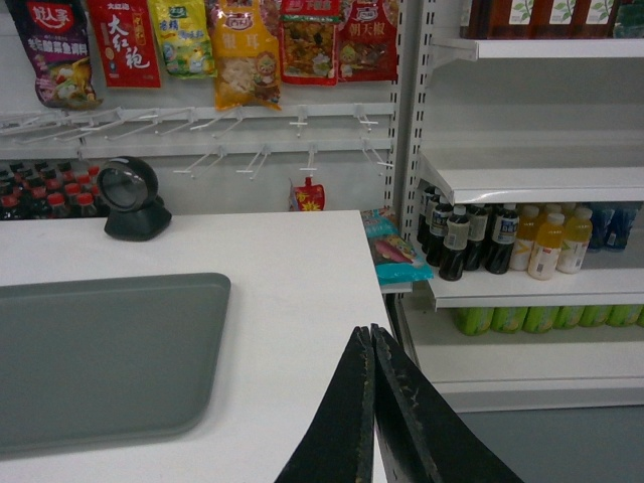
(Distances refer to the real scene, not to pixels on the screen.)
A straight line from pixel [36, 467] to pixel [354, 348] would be 39.7 cm long.
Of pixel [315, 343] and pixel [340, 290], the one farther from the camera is pixel [340, 290].
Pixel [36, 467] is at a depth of 34.4 cm.
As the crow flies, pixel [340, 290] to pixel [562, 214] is 75.1 cm.
